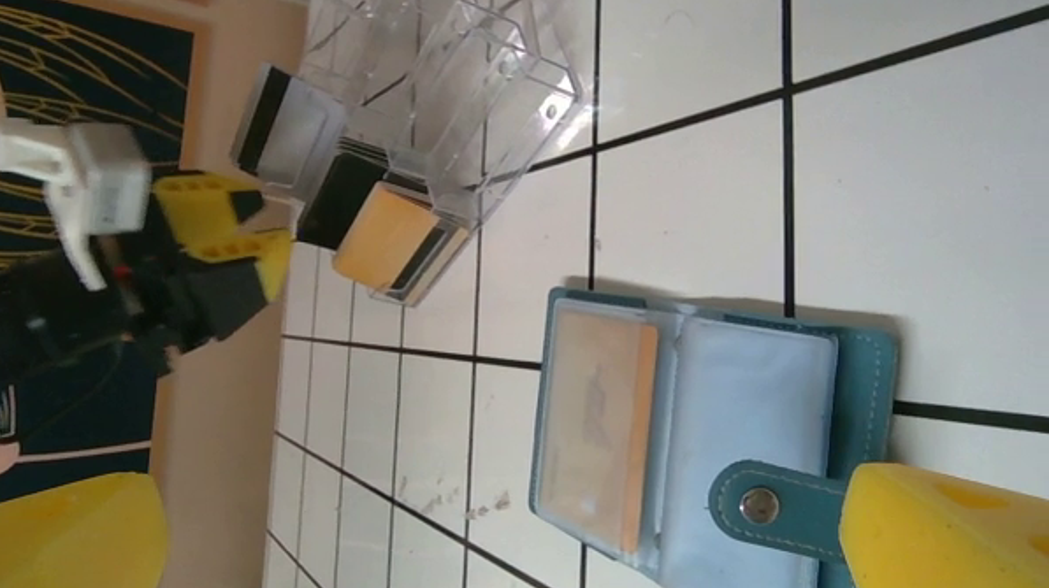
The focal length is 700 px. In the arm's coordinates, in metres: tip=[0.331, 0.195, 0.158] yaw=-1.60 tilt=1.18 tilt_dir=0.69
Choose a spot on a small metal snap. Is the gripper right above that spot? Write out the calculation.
Small metal snap: pixel (758, 504)
Spot straight below the gripper: (1020, 478)
Gap right in the picture ≈ -0.047 m
Gap up in the picture ≈ -0.006 m
Picture right, in the arm's axes = (cos(yaw), sin(yaw)) = (cos(-1.60), sin(-1.60)) = (-0.029, -1.000)
Picture up, in the arm's axes = (-sin(yaw), cos(yaw)) = (1.000, -0.029)
Move = gap right × picture right + gap up × picture up = -0.047 × (-0.029, -1.000) + (-0.006) × (1.000, -0.029) = (-0.005, 0.047) m
Target = tip + move = (0.331, 0.195) + (-0.005, 0.047) = (0.326, 0.242) m
Length of the move = √((-0.005)² + 0.047²) = 0.047 m
Lined up (within 0.02 m)? 0.047 ≥ 0.02, so no
